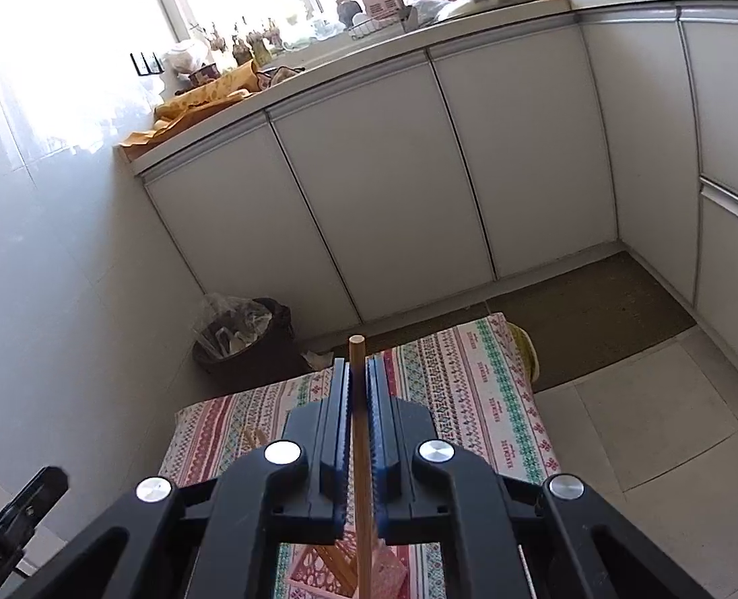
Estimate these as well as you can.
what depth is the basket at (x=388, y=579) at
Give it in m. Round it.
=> ~0.34 m
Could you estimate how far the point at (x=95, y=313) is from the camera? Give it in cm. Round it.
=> ~71 cm
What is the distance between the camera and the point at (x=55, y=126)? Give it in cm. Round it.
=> ~66 cm
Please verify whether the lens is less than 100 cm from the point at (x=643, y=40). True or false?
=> True
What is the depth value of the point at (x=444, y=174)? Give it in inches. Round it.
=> ~38 in
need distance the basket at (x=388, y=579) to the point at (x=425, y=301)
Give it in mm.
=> ~871 mm
